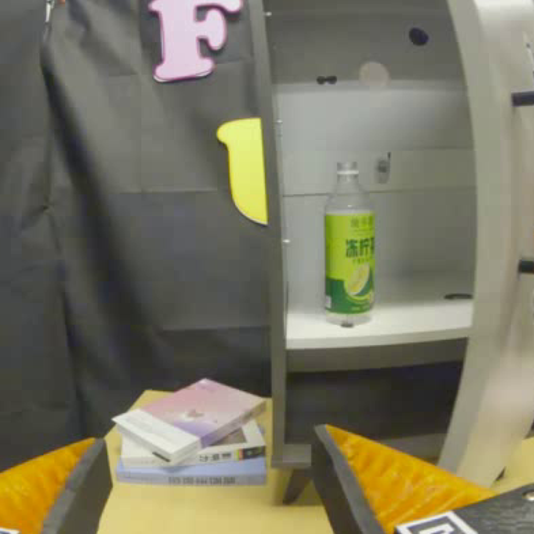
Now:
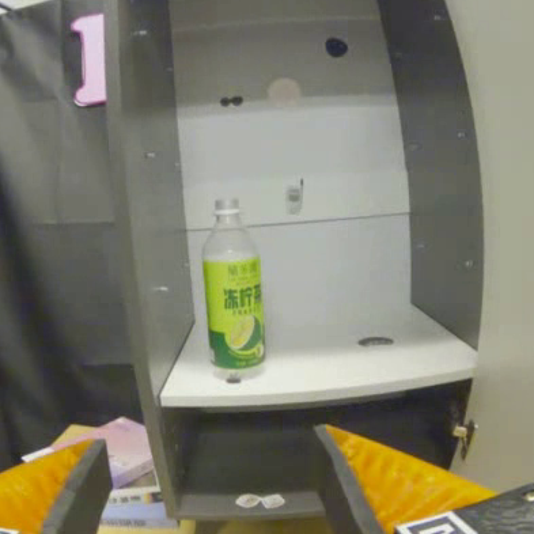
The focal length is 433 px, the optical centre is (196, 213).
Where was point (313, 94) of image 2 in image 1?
[399, 77]
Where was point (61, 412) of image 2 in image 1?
[132, 380]
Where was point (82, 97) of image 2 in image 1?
[163, 73]
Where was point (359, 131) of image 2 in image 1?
[440, 112]
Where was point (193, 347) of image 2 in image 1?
[306, 297]
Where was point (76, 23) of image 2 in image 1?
[155, 4]
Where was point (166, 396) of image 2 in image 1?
[290, 338]
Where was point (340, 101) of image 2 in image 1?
[424, 85]
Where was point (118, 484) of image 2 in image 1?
[210, 439]
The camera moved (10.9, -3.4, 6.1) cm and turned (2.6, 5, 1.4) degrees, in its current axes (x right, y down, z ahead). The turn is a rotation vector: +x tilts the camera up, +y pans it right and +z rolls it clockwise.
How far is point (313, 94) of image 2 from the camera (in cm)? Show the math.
Match in image 1: (399, 77)
Lens distortion: too large to triangulate
Depth by eye ~ 66.6 cm
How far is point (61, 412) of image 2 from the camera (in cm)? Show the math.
Match in image 1: (132, 380)
Lens distortion: too large to triangulate
Depth by eye ~ 108.1 cm
